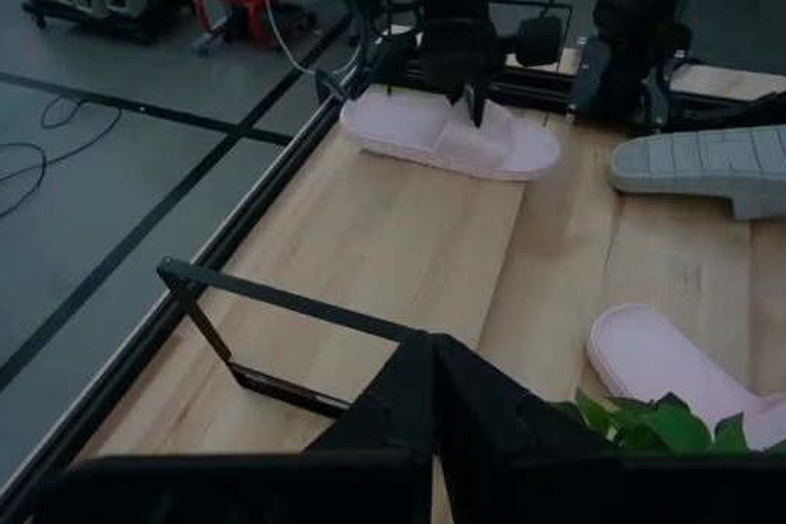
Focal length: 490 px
Question: Does the pink slide at (408, 126) stretch wider than 15 cm?
Answer: No

Question: How big is the pink slide at (408, 126) along its longest side? A rough figure will do.
Answer: 25 cm

Question: camera to the grey slide at (782, 167) distance pls
A rough figure will do.
Answer: 50 cm

Question: How far from the camera would you say the pink slide at (408, 126) is? A rough figure will do.
Answer: 56 cm

